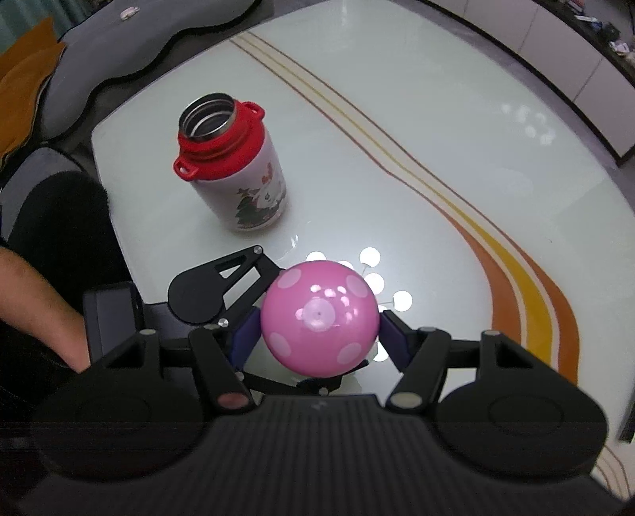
Camera-to-spot at pixel [435, 195] range? Tell me briefly.
It's roughly 309 mm from the lens.
At what distance from the camera does the spot at pixel [506, 294] appear? Tell me briefly.
The spot at pixel [506, 294] sits about 268 mm away.
depth from camera for the spot at pixel [252, 32]
Tell me briefly.
Its depth is about 443 mm.
Guess how far the spot at pixel [442, 304] is from the lens. Tell me briefly.
Roughly 272 mm.
Say how far the spot at pixel [212, 95] is from the spot at pixel [365, 376]. Tell me briefly.
275 mm
How far does the spot at pixel [212, 95] lie from the point of view of this shot? Tell me briefly.
Approximately 188 mm.
How much is the distance from the spot at pixel [252, 32] to the spot at pixel [262, 111]? Tell me briefly.
Just about 396 mm.
Which sits further from the lens, the spot at pixel [262, 111] or the spot at pixel [365, 376]? Tell me briefly.
I'd go with the spot at pixel [365, 376].
